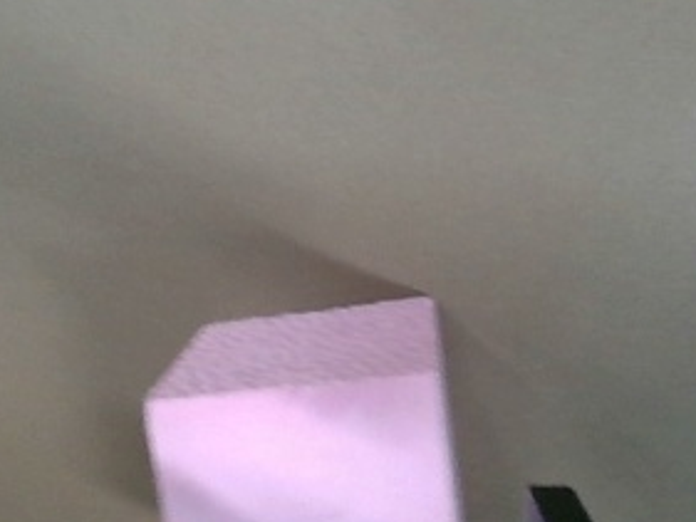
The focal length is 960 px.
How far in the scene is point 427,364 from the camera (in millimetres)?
195

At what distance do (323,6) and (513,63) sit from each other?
0.048 m

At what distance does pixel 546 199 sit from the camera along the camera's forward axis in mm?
240

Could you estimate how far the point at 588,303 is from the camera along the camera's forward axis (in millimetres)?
245

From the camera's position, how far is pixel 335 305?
0.817 feet

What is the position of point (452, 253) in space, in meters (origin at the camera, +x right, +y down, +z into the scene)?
(0.026, -0.002, 0.244)

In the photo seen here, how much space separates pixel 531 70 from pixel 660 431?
9.8cm

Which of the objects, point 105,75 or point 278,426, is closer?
point 278,426

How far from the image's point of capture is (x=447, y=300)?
247 mm

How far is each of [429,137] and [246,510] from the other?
3.89 inches

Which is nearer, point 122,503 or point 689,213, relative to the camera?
point 689,213

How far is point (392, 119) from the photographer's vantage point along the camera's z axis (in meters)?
0.237

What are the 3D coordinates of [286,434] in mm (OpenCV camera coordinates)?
(-12, 34, 195)

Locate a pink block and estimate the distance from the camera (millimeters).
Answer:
[318,496], 196 millimeters

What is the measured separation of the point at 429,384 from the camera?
0.192m

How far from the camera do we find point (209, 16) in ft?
0.764

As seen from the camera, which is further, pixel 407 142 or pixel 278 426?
pixel 407 142

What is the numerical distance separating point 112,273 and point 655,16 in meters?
0.150
